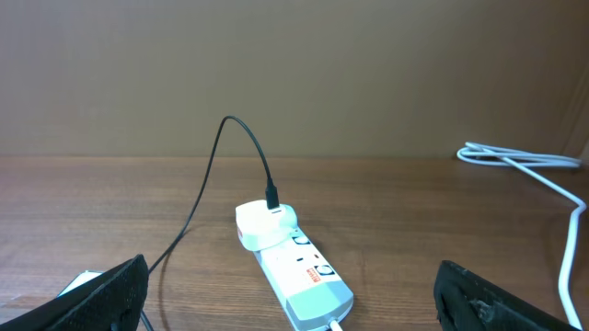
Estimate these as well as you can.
the spot at pixel (403,222) depth = 0.432 m
depth to the spot at pixel (54,137) = 0.666 m
farther from viewpoint the spot at pixel (110,29) vs the spot at pixel (174,313) = The spot at pixel (110,29)
distance between the spot at pixel (550,86) and the spot at pixel (54,137) = 1.038 m
the spot at pixel (21,138) distance to camera = 0.671 m
the spot at pixel (219,222) depth = 0.440 m
distance camera to the spot at pixel (550,86) = 0.565 m
